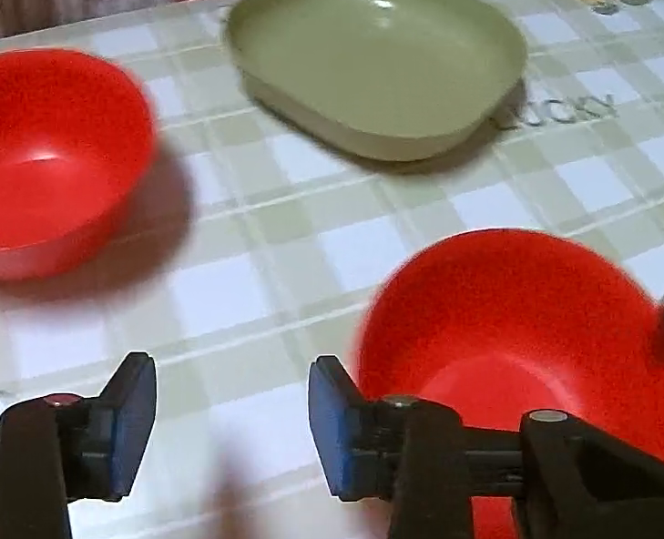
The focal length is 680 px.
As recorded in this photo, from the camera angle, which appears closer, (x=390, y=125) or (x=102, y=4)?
(x=390, y=125)

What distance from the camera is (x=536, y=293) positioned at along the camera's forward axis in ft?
0.75

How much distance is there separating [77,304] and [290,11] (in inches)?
7.93

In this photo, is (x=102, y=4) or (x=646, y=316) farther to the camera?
(x=102, y=4)

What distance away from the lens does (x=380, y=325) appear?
0.20m

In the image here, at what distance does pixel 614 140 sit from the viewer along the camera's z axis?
1.111 ft

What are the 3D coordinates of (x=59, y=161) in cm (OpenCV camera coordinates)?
(-11.8, -4.6, 28.0)

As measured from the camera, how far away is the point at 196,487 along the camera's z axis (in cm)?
21.0

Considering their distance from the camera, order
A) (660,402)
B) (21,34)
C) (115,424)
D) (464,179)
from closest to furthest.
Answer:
1. (115,424)
2. (660,402)
3. (464,179)
4. (21,34)

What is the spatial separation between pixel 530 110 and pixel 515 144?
34 mm

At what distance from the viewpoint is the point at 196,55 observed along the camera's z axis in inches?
13.73

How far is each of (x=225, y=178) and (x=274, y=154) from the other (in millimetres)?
27

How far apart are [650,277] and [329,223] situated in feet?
0.47

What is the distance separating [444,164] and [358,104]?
2.14 inches

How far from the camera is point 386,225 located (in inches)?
11.09

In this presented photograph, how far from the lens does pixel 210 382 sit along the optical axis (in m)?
0.23

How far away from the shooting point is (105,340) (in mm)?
236

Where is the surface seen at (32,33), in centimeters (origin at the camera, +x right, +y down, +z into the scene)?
(-17.8, -14.1, 36.7)

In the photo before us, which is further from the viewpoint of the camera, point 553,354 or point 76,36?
point 76,36

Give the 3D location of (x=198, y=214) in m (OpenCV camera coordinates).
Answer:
(-0.054, -0.022, 0.276)

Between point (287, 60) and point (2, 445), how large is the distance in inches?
11.54

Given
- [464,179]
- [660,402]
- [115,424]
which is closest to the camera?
[115,424]

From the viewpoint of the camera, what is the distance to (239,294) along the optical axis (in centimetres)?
25.2
